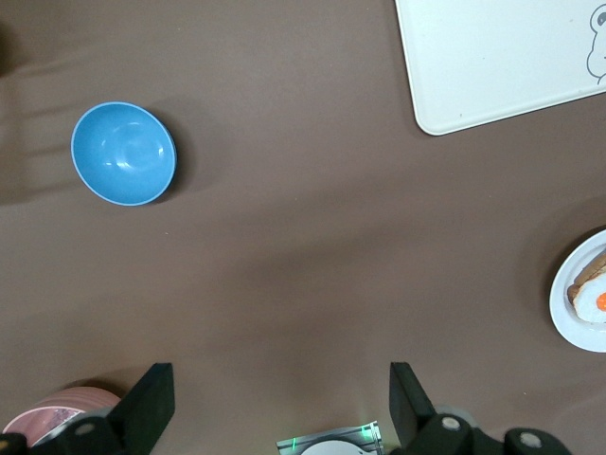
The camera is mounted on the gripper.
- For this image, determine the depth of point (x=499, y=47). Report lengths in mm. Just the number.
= 494
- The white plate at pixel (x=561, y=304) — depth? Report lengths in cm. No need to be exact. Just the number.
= 59
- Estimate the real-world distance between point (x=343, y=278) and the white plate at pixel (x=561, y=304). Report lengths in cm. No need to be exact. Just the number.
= 36
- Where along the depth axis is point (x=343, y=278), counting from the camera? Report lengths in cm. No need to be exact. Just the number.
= 59
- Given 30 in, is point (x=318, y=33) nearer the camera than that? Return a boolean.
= true
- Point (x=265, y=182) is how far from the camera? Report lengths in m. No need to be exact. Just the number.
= 0.54
